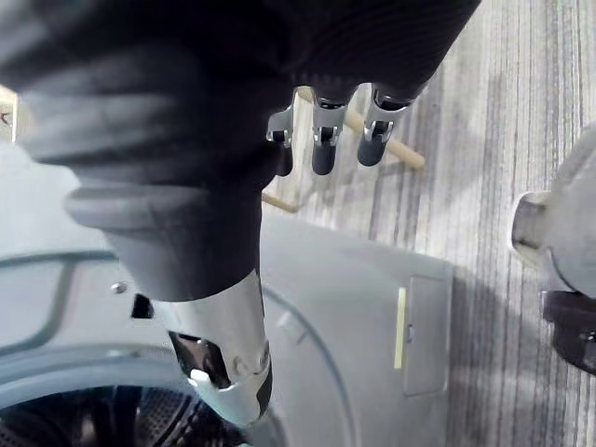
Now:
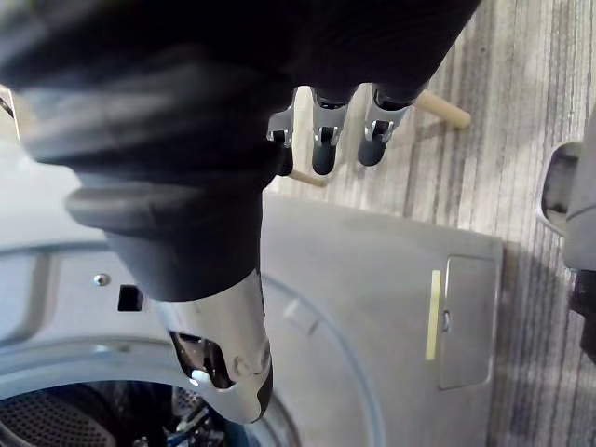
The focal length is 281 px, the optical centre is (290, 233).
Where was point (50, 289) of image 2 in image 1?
[72, 295]
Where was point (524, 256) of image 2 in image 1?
[470, 278]
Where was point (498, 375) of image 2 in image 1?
[453, 384]
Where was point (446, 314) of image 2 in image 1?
[410, 327]
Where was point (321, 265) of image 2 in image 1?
[308, 281]
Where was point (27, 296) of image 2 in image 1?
[49, 302]
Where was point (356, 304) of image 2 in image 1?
[336, 317]
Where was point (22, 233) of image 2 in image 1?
[51, 241]
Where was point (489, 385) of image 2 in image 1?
[446, 392]
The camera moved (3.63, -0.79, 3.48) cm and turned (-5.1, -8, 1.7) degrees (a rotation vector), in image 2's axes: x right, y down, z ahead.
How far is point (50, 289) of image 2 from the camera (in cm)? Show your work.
Same point in image 1: (72, 295)
Lens distortion: small
Without the rotation = (72, 295) rotated by (5.1, 8, -1.7) degrees = (133, 270)
Parallax in x = 133 - 50 = 83 px
Pixels from centre = 133 - 290 = -157 px
Depth = (focal length * move right - pixels from centre * move ahead) / parallax = (281 * 3.63 - (-157) * 3.48) / 83 = (1020.03 - (-546.36)) / 83 = 1566.39 / 83 = 18.9 cm
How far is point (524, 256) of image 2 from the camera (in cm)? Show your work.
Same point in image 1: (470, 278)
Lens distortion: small
Without the rotation = (470, 278) rotated by (5.1, 8, -1.7) degrees = (530, 250)
Parallax in x = 530 - 524 = 6 px, too small to triangulate
Depth ~ 35.5 cm
